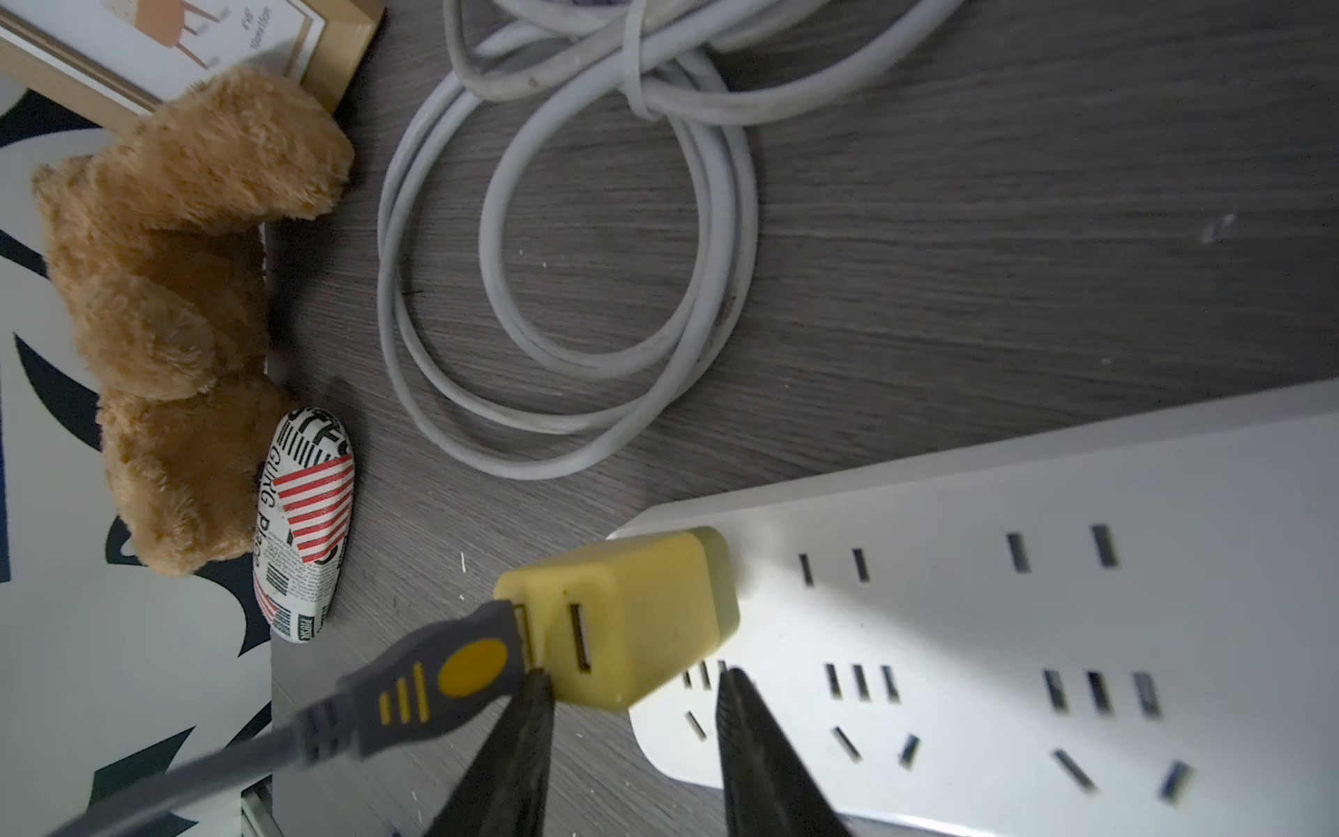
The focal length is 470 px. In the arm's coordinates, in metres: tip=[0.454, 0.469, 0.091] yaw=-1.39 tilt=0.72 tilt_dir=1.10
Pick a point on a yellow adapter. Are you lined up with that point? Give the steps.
Yellow adapter: pixel (632, 615)
Spot straight below the gripper: (648, 689)
Offset right in the image: about 0.000 m
Offset up in the image: about 0.015 m
Image right, in the arm's axes = (cos(yaw), sin(yaw)) = (cos(-1.39), sin(-1.39)) = (0.180, -0.984)
Image up, in the arm's axes = (-sin(yaw), cos(yaw)) = (0.984, 0.180)
Move = offset right * image right + offset up * image up = 0.000 * (0.180, -0.984) + 0.015 * (0.984, 0.180) = (0.015, 0.003) m
New position = tip + move = (0.454, 0.469) + (0.015, 0.003) = (0.469, 0.472) m
Length of the move = sqrt(0.015^2 + 0.003^2) = 0.015 m
Lined up (within 0.02 m)? 0.015 < 0.02, so yes
